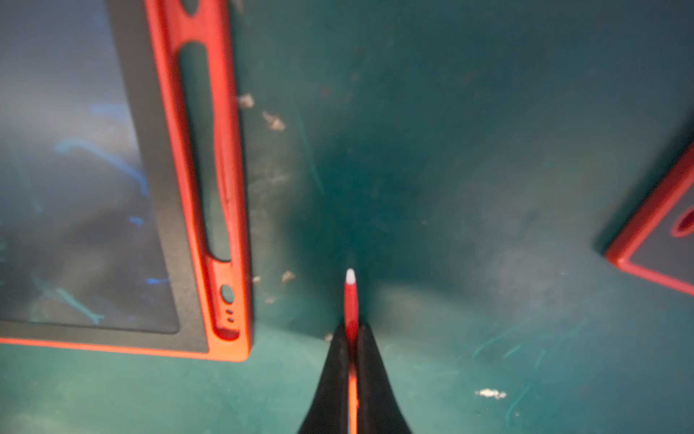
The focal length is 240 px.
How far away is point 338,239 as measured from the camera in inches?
3.19

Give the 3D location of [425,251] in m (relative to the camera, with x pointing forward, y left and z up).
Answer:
(0.082, -0.027, -0.015)

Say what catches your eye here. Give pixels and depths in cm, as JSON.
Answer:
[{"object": "writing tablet", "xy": [165, 255], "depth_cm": 8.1}, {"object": "stylus", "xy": [351, 297], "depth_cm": 8.7}]

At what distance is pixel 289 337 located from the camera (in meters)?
0.098

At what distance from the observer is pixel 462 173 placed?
72 millimetres

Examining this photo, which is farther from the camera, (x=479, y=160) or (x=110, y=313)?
(x=110, y=313)

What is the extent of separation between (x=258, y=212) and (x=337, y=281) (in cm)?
3.5

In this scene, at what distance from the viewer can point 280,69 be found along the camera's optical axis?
0.205ft

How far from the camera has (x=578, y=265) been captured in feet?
0.276

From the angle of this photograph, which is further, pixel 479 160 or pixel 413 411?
pixel 413 411

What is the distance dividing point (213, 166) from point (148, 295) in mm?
55

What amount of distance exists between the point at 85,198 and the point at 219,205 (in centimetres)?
4.0

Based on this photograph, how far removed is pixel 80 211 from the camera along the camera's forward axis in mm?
75

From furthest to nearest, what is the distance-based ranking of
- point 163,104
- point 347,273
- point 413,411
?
1. point 413,411
2. point 347,273
3. point 163,104

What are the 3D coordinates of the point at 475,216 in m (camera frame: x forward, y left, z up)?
(0.078, -0.041, -0.004)

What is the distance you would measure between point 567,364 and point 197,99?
0.537 ft

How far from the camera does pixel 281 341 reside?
99 millimetres

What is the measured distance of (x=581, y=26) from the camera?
0.059 m
